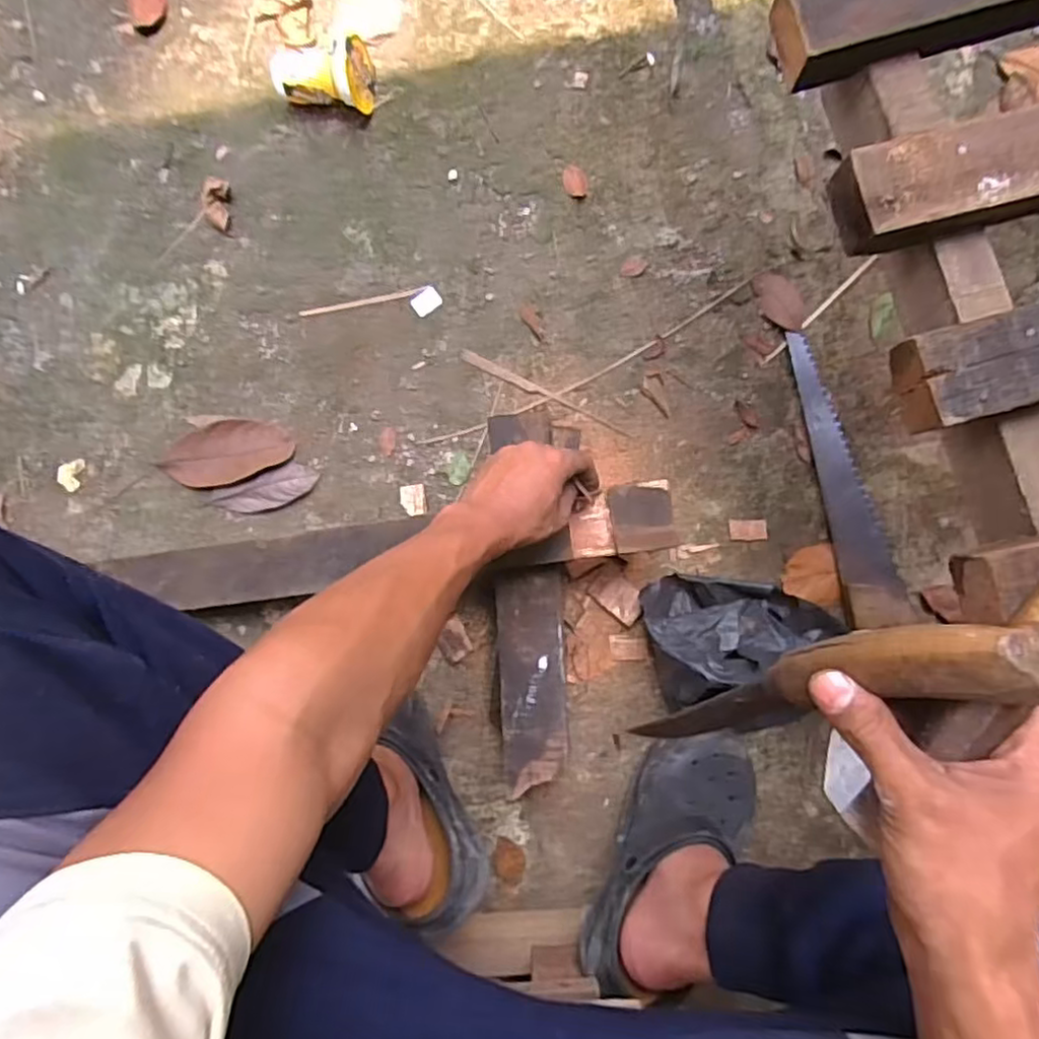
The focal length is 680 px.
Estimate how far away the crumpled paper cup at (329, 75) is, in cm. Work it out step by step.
Endpoints: (270, 75), (376, 75)
True size ≈ 11.4 cm
Size in the image = 376 - 270 = 106 px
Depth = focal length * true size / size in the image = 680 * 11.4 / 106 = 73.1 cm
